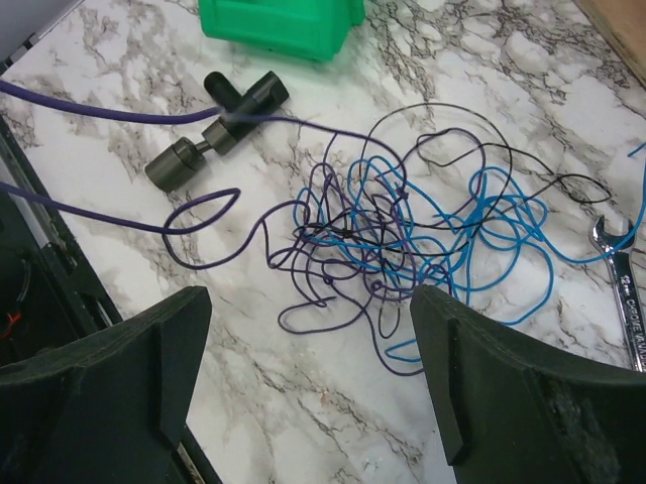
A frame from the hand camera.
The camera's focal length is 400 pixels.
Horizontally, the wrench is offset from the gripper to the right.
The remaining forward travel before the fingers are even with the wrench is 0.050 meters.
